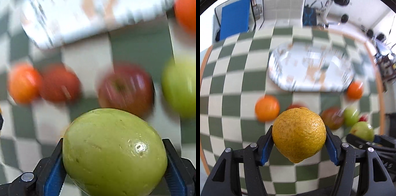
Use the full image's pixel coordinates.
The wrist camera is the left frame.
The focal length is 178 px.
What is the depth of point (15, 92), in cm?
25.4
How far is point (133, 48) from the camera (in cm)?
22.0
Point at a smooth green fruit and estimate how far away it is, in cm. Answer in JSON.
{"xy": [110, 148], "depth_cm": 8.3}
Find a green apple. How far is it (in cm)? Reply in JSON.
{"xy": [188, 86], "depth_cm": 15.3}
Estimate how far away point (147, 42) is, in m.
0.212
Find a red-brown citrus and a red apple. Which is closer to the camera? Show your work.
Red-brown citrus: pixel (59, 83), depth ≈ 21.4 cm
Red apple: pixel (126, 88), depth ≈ 17.0 cm
Comparison: 17.0 < 21.4
Closer: red apple
